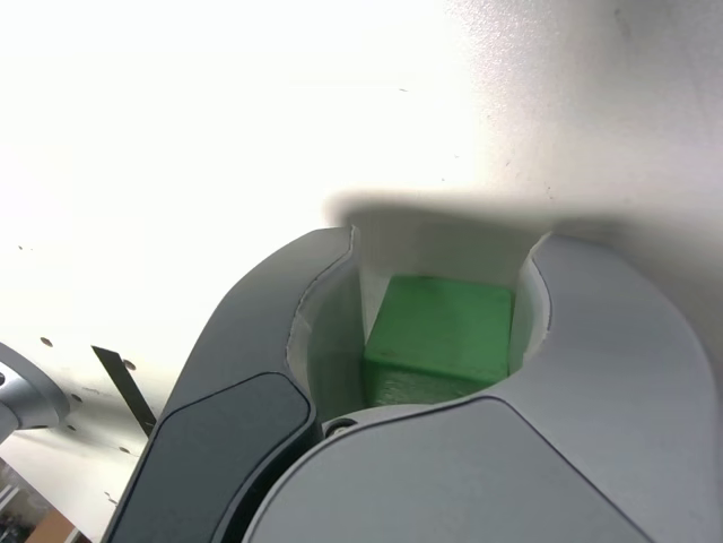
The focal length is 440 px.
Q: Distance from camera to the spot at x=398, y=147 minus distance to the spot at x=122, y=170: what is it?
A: -0.039 m
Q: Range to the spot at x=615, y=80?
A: 0.100 m
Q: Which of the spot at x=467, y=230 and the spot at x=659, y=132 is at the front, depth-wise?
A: the spot at x=659, y=132
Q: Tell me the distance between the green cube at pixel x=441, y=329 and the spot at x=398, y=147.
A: 0.053 m
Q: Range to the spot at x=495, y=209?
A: 0.128 m
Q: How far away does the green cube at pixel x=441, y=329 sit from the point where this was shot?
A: 0.126 m
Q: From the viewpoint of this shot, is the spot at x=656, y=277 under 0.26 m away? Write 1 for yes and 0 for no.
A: 1
